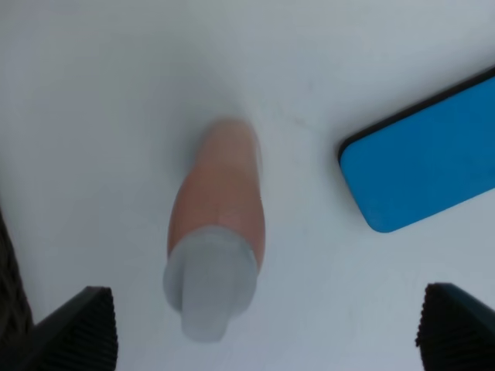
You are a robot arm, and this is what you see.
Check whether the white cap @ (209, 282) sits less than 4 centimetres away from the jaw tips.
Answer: Yes
